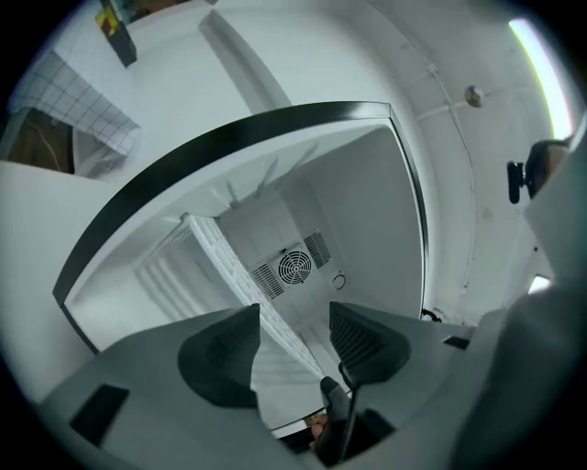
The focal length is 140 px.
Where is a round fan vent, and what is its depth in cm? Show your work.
Location: (294, 269)
Opposite edges: (278, 267), (311, 267)
Span in pixels = 311 − 278 = 33 px
Real span ≈ 8.3 cm
Distance = focal length × real span / span in pixels = 140 × 8.3 / 33 = 35.2 cm
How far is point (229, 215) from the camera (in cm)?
26.9
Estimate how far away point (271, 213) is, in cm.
29.8
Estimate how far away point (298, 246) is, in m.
0.33
